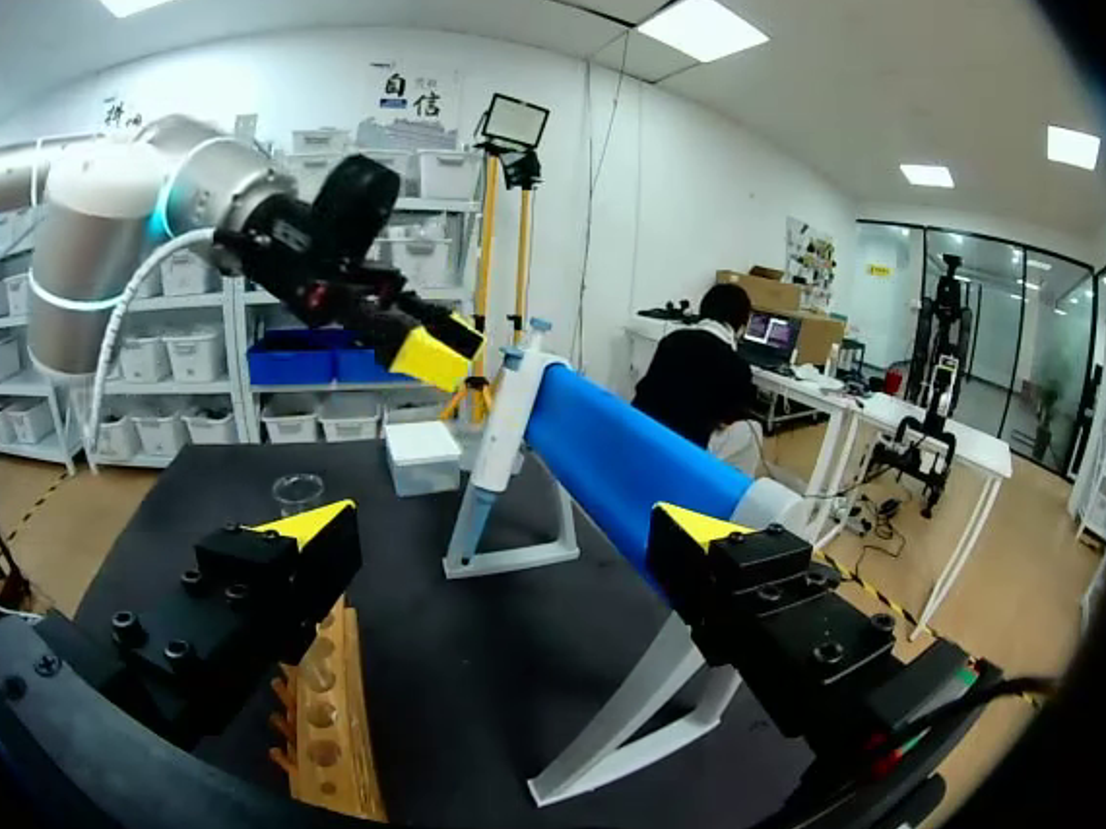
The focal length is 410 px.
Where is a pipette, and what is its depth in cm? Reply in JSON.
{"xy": [495, 431], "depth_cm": 32.1}
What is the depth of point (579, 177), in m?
2.48
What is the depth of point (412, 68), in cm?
196.2
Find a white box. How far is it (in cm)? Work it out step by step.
Position in the image: (423, 457)
Opposite edges: (389, 462), (462, 451)
Span in the image = sqrt((462 - 389)^2 + (462 - 451)^2) = 74 px
True span: about 10.9 cm
Distance = focal length * true span / span in the image = 410 * 10.9 / 74 = 60.4 cm
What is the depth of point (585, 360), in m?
2.82
